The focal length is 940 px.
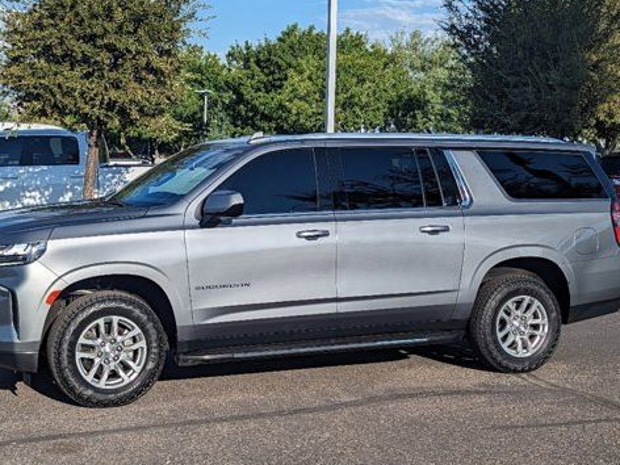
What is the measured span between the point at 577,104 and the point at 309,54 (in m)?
36.7

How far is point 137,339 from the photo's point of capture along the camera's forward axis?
245 inches

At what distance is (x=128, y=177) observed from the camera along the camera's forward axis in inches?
608

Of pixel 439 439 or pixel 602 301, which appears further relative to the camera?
pixel 602 301

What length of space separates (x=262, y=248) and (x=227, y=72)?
52621mm

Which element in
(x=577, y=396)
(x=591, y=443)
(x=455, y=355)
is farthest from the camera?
(x=455, y=355)

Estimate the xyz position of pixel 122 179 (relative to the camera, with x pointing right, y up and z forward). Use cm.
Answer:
(-308, 88, 1535)

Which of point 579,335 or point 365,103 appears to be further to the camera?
point 365,103

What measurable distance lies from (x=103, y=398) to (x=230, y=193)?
1.58m

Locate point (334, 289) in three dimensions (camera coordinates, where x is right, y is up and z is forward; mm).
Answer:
(172, -406, 6691)

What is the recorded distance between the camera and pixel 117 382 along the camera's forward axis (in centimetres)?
613

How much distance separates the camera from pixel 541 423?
5903 millimetres

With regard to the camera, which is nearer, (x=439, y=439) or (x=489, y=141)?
(x=439, y=439)

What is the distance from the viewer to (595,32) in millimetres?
20314

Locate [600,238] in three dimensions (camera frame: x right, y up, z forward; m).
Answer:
(2.35, -0.05, 7.66)

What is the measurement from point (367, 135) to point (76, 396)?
287 cm

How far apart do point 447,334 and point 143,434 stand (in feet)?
8.71

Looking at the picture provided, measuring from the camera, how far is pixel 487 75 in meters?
20.9

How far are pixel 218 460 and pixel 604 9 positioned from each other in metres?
18.5

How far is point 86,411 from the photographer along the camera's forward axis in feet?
19.7

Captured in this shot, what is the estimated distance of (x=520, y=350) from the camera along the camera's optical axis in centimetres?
737

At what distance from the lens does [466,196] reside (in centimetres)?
728

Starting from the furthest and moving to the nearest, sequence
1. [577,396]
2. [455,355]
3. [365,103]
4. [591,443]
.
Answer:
1. [365,103]
2. [455,355]
3. [577,396]
4. [591,443]
